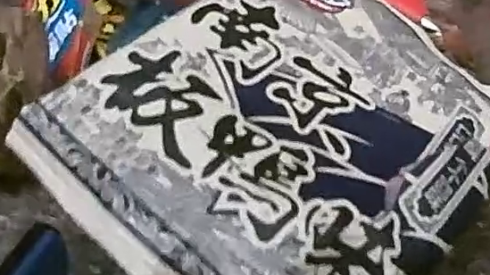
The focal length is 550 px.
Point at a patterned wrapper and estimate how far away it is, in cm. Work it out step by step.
Pixel: (281, 155)
Opposite edges: (137, 41), (425, 274)
Size in pixels = sqrt((425 - 137)^2 + (274 - 41)^2) = 370 px
Actual size ≈ 8.7 cm
Depth = focal length * actual size / size in pixels = 550 * 8.7 / 370 = 12.9 cm
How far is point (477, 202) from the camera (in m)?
0.133
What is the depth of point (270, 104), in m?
0.133
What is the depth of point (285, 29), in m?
0.150
